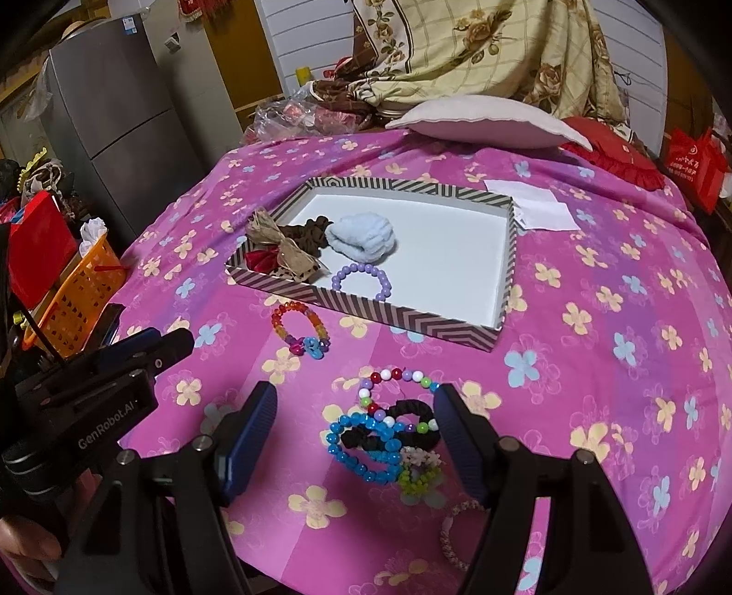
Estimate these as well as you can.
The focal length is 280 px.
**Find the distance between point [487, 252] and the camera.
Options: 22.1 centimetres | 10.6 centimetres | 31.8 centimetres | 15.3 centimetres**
31.8 centimetres

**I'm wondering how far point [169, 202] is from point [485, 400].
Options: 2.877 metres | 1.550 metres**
1.550 metres

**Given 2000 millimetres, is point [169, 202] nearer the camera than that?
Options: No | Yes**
Yes

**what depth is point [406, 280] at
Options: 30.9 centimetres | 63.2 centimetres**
30.9 centimetres

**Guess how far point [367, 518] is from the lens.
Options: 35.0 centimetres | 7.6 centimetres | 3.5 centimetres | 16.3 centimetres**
16.3 centimetres

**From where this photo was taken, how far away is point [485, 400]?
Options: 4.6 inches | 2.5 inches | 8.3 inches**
8.3 inches

